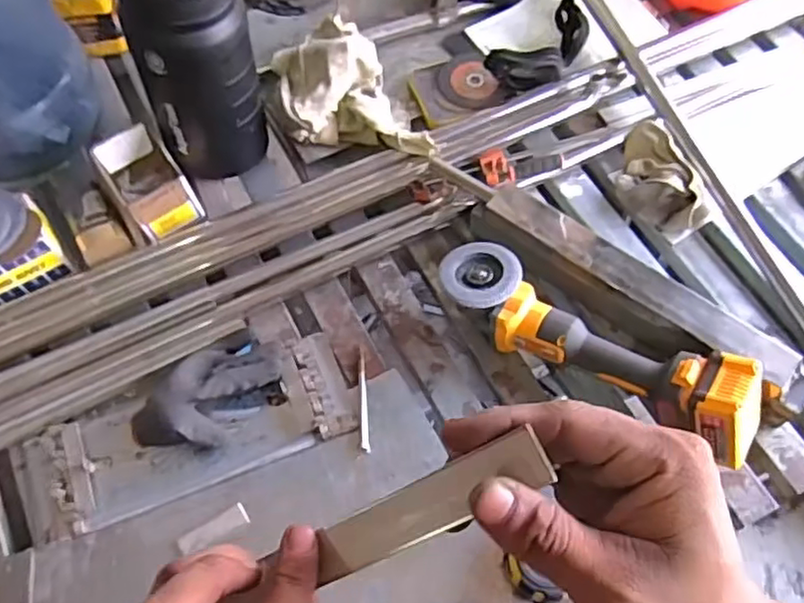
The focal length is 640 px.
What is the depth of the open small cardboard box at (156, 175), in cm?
84.6
